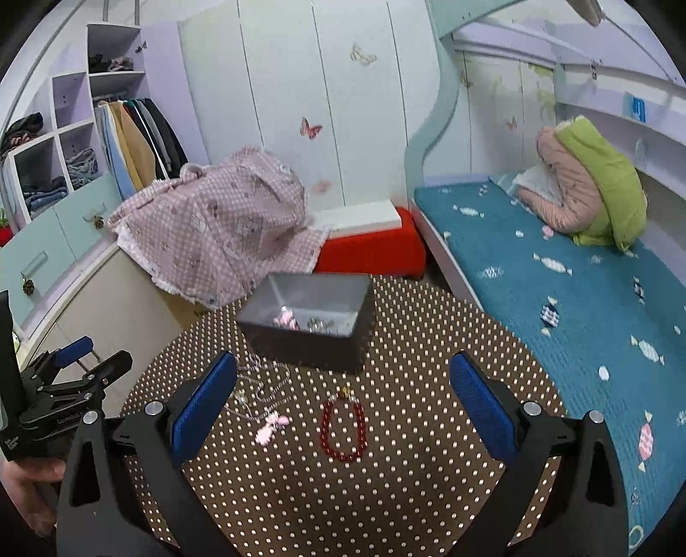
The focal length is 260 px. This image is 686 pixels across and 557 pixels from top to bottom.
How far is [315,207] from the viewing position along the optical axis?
1.55 m

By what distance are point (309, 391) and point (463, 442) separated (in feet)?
0.56

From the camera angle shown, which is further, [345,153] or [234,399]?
[345,153]

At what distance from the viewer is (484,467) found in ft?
0.54

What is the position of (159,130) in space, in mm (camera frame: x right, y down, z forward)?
(-959, -776, 972)

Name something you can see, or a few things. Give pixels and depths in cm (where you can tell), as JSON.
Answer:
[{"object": "round brown polka-dot table", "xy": [386, 493], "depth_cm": 16.9}, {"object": "grey metal box", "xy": [306, 319], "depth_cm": 36.0}, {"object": "red bead bracelet", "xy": [344, 429]}, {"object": "chain", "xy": [261, 388]}, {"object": "teal cover", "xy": [557, 279], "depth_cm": 69.1}]

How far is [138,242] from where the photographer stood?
2.651 ft

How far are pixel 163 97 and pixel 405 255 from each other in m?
1.67

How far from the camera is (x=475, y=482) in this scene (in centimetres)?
15.6

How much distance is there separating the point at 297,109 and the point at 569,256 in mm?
1473

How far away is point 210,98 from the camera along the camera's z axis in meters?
1.09

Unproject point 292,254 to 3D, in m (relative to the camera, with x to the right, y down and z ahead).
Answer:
(-0.245, -0.122, 1.278)

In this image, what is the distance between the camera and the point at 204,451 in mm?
216

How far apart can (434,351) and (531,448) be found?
0.25m

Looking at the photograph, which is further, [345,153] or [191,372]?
[345,153]

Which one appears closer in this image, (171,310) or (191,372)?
(191,372)

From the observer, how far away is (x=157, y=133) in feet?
3.15

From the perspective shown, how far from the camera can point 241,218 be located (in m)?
0.91
